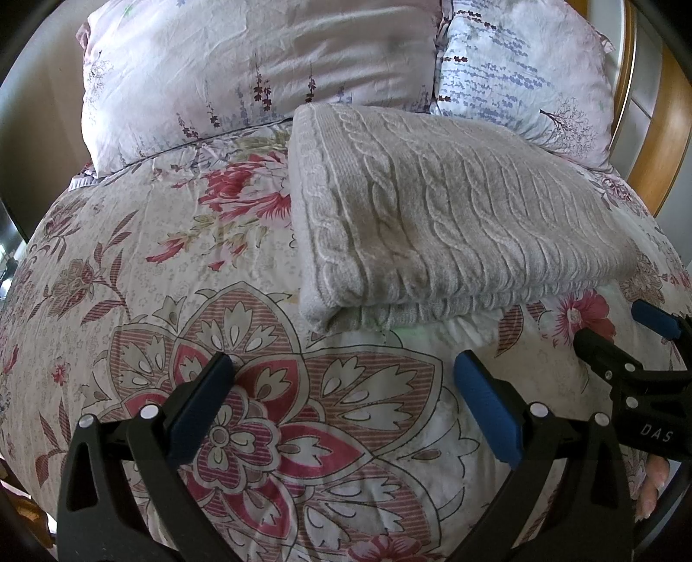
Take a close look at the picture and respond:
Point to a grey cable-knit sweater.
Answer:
[450,212]

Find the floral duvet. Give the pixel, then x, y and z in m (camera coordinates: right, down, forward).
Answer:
(182, 268), at (-0.104, -0.009, 0.148)

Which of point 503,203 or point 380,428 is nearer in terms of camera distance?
point 380,428

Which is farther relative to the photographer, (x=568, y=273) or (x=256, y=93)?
(x=256, y=93)

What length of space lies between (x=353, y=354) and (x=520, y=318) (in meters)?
0.096

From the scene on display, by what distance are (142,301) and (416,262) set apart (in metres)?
0.162

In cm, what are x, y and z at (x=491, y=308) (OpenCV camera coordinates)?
(7.8, 1.4, 12.6)

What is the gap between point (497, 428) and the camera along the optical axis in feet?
0.214

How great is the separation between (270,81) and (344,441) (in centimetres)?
32.7

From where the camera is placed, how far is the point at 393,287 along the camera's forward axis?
0.095m

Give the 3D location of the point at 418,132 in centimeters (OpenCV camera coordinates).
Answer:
(4.9, -9.9, 15.0)

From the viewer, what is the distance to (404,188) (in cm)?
11.8

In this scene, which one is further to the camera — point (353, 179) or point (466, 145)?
point (466, 145)

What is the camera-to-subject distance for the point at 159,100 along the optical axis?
0.197 m

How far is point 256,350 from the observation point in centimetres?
11.6

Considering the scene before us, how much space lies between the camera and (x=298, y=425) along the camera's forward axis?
0.313ft

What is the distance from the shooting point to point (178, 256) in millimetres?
155

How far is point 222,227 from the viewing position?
0.170 m

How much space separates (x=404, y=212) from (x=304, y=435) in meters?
0.106
